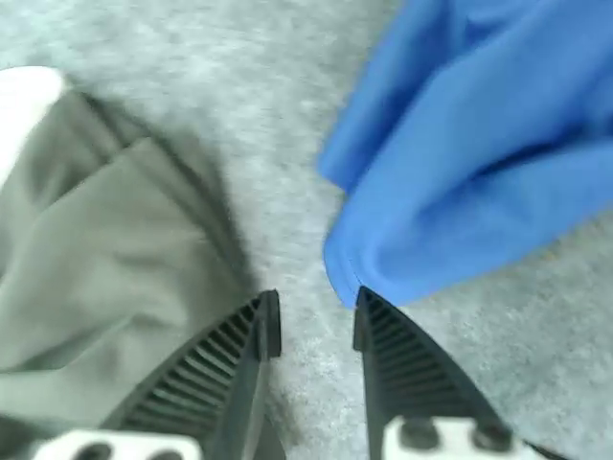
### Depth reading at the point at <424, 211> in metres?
0.199

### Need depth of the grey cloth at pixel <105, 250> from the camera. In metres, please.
0.198

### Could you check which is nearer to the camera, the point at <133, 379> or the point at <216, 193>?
point at <133, 379>

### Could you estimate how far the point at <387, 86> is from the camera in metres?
0.203

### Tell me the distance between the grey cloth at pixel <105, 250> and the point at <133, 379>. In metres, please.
0.059

